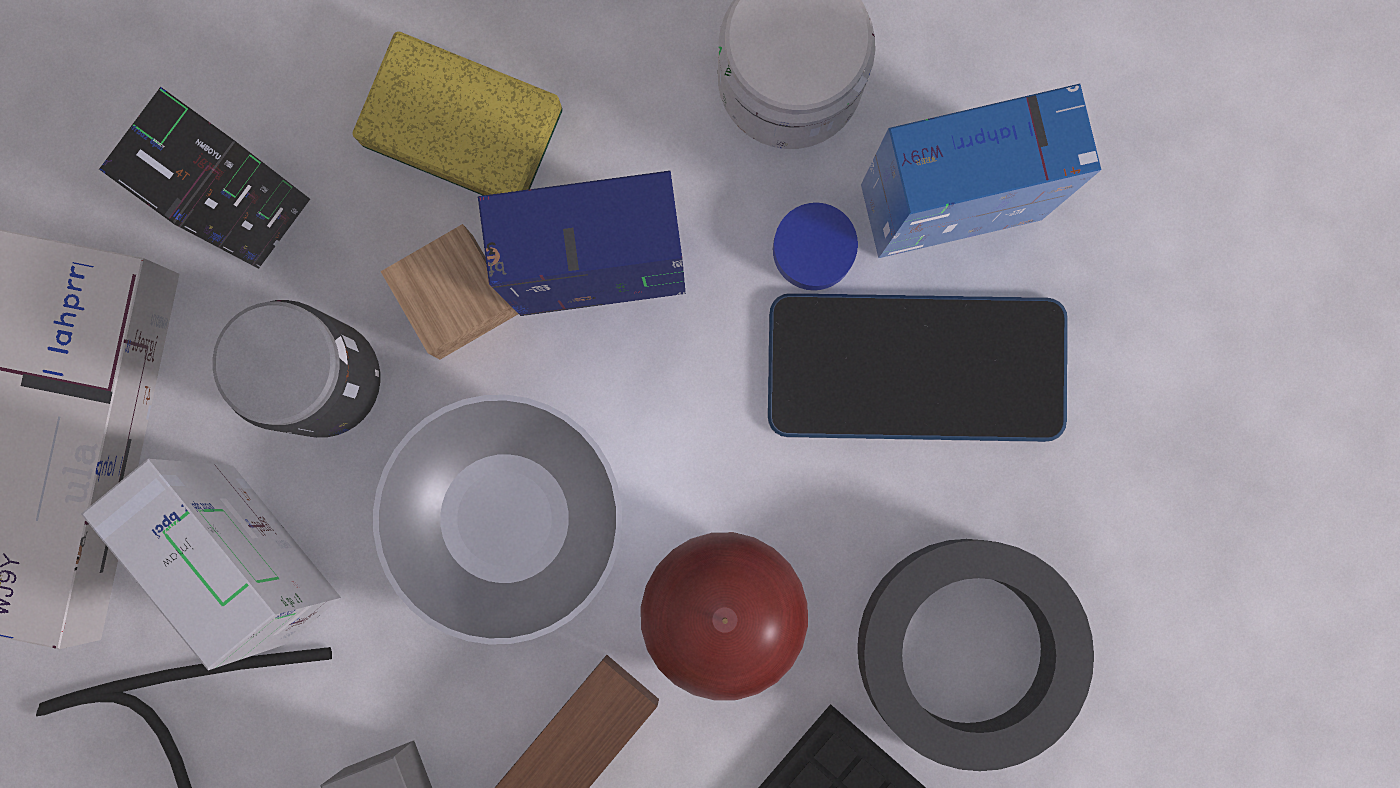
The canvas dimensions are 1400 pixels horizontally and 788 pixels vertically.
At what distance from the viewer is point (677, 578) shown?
102.0 centimetres

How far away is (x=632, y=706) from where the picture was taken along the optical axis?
104.2 cm

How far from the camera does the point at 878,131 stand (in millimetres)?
1098

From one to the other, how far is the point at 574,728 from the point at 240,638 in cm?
19.5

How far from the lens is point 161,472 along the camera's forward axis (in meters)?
0.926

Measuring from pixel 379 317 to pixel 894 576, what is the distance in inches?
11.74

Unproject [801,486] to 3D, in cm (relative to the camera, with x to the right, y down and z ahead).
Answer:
(5.3, 4.8, 108.9)

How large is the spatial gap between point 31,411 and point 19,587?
3.36 inches

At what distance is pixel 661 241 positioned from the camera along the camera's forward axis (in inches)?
36.72

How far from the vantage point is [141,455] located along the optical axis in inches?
42.93

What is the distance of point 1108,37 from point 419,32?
1.184 ft

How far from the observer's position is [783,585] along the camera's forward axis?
1.022 m

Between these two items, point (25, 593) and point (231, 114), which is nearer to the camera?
point (25, 593)

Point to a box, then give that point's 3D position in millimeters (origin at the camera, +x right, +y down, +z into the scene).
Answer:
[211,558], at (-214, 72, 920)

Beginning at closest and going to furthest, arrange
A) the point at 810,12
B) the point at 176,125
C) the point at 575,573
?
the point at 176,125
the point at 810,12
the point at 575,573

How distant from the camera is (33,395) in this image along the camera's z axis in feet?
3.347

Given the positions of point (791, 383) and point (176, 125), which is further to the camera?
point (791, 383)

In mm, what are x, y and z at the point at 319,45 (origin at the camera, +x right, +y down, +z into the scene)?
(-199, -183, 1101)
